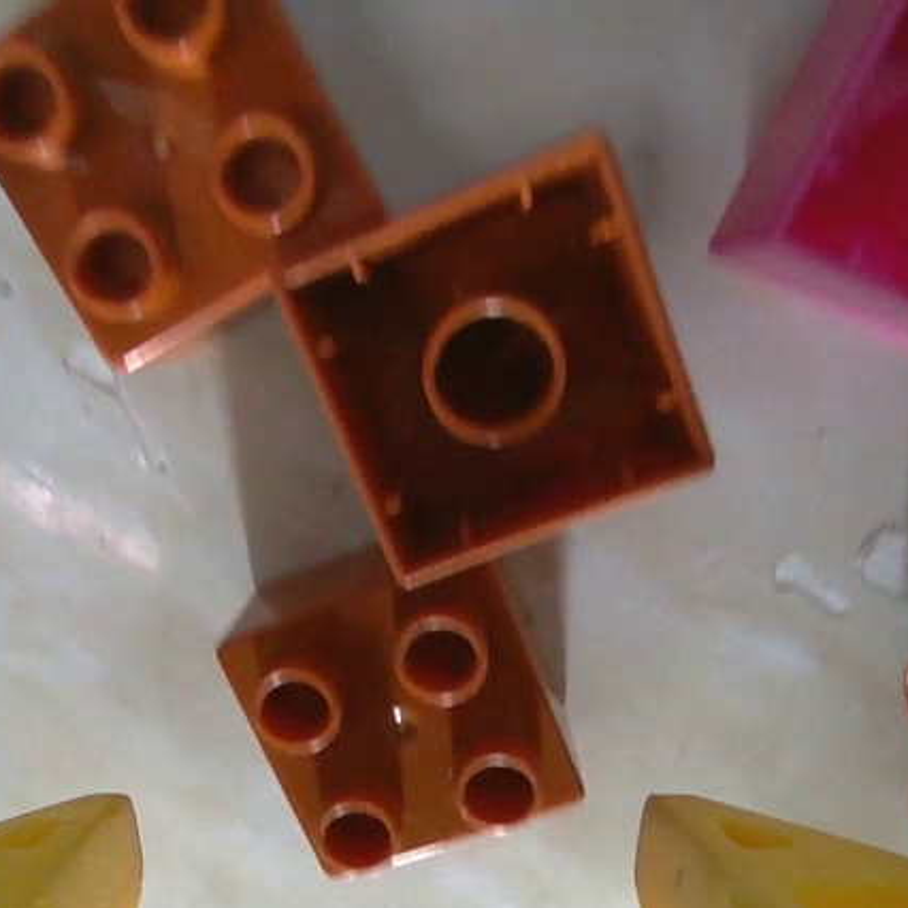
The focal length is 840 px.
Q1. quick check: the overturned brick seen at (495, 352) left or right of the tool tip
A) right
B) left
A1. A

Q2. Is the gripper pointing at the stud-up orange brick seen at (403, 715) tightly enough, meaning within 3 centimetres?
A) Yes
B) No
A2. A

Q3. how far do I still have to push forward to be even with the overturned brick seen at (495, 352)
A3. 1.4 centimetres.

